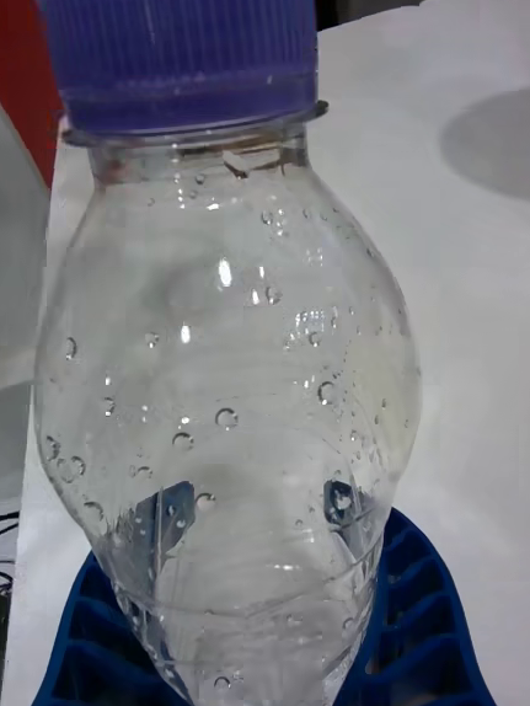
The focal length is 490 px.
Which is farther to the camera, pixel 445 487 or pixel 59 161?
pixel 59 161

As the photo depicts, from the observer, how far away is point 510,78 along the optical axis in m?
0.53

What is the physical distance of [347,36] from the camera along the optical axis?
726 mm

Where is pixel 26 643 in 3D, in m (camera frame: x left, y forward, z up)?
(0.109, 0.218, -0.133)

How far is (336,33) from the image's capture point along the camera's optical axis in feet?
2.44

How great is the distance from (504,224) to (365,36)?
0.51 metres

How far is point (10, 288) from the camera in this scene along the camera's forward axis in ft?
3.28

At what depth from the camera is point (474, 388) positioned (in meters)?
0.27

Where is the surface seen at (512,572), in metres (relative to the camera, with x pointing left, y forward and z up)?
(-0.104, 0.204, -0.093)

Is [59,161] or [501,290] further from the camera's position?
[59,161]

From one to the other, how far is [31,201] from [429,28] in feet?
2.40

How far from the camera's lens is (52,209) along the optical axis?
0.53 metres

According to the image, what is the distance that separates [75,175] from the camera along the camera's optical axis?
0.58m

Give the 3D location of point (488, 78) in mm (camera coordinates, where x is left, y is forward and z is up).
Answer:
(-252, 539, 310)

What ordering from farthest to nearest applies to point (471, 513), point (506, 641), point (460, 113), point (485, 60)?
point (485, 60) > point (460, 113) > point (471, 513) > point (506, 641)

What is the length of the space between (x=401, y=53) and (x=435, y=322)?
50.8 cm

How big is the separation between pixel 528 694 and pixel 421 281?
240 mm

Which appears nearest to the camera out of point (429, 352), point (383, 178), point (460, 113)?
point (429, 352)

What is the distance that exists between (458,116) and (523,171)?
128mm

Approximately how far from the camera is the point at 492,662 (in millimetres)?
183

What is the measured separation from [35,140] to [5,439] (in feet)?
2.01

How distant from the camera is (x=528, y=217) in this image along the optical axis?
14.44 inches
